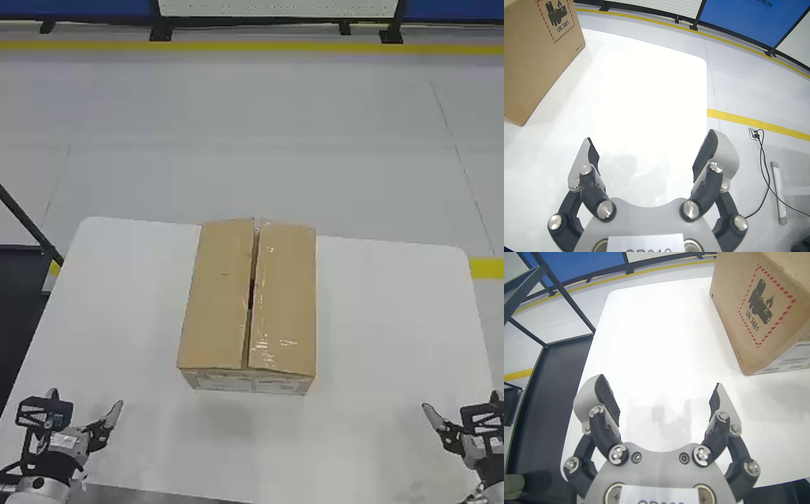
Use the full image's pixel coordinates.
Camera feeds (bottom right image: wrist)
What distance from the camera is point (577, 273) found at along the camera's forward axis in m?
1.686

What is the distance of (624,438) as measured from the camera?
20.8 centimetres

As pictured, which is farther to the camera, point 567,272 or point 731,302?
point 567,272

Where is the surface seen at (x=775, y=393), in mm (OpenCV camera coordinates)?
(225, 29, 208)

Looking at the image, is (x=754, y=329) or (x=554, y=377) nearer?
(x=754, y=329)

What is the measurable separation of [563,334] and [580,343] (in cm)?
101.3

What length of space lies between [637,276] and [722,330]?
81.31 inches

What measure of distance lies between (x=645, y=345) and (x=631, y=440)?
0.223m

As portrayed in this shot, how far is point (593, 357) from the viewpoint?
306mm

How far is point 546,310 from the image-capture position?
5.282 ft

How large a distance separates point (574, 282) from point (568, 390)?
7.989 feet

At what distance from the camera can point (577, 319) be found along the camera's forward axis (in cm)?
140.3

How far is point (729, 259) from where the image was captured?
0.207 m

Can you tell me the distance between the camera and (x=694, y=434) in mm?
197

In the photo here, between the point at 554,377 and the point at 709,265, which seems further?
the point at 709,265

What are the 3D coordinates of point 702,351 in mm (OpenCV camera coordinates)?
(103, -64, 270)

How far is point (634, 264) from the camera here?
1702mm
